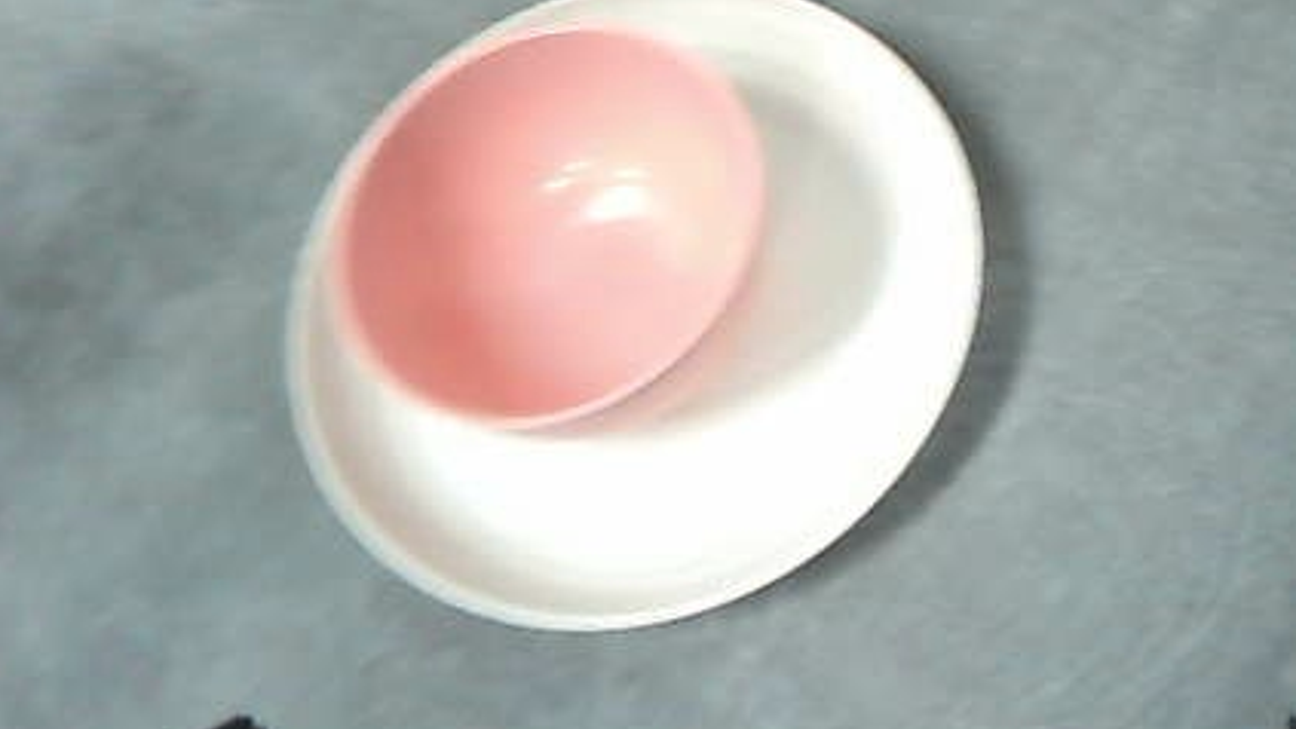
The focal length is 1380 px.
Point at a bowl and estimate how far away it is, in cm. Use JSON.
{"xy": [549, 203], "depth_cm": 40.8}
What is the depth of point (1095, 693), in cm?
34.0
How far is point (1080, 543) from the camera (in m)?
0.353
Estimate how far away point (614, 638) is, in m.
0.374
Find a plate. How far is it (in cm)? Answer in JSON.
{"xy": [651, 509], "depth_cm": 37.8}
